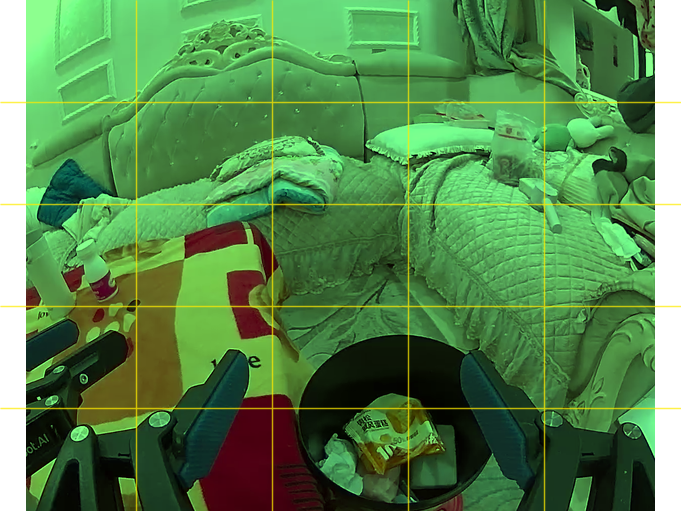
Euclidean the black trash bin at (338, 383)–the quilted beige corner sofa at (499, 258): 56.3 cm.
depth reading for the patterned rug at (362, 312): 111.2 cm.
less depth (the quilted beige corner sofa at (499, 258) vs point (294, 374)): Point (294, 374).
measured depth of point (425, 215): 108.0 cm.
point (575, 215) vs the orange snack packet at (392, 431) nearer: The orange snack packet at (392, 431).
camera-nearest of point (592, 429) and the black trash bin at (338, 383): The black trash bin at (338, 383).
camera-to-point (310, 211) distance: 109.6 cm.
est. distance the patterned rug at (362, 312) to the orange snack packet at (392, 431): 77.8 cm.
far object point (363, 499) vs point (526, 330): Point (526, 330).
